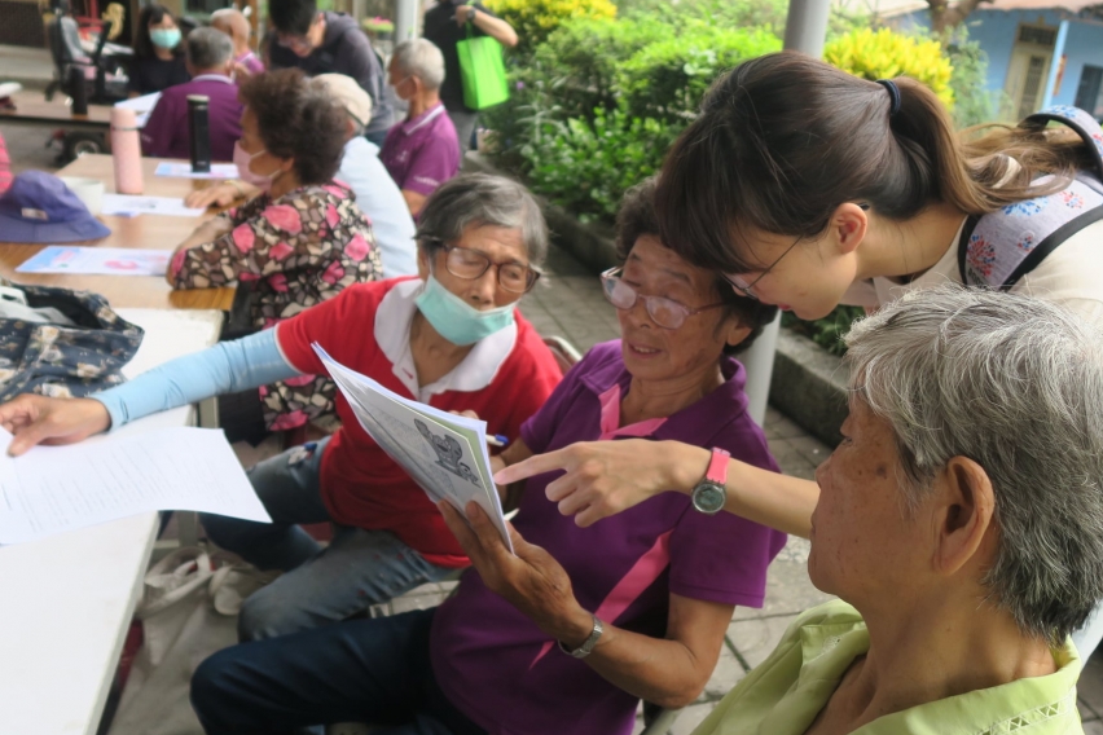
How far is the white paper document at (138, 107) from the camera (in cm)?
581.2
